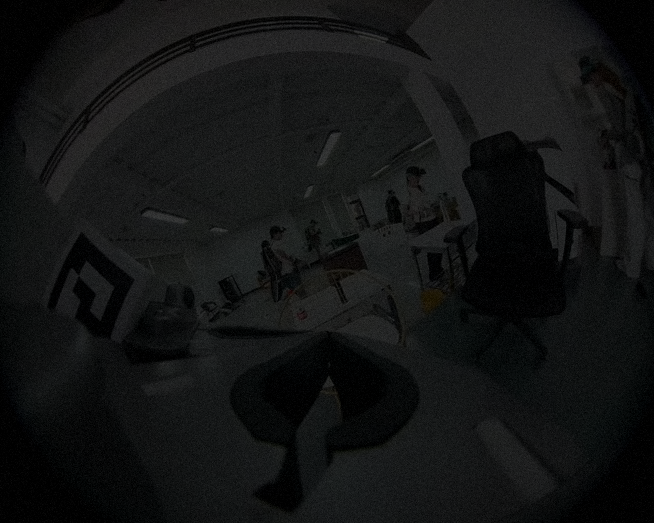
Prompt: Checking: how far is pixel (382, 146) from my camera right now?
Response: 3.63 meters

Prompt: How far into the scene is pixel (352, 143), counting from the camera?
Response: 3.03 meters

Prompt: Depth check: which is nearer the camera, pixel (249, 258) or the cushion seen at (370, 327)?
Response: the cushion seen at (370, 327)

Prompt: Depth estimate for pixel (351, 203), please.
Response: 5.12 meters

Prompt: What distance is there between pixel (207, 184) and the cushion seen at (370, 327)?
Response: 3.26 meters

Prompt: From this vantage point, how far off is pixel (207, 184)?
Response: 2.17 meters

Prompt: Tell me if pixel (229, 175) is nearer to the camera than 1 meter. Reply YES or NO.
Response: NO

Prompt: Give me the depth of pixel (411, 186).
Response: 1.61 meters

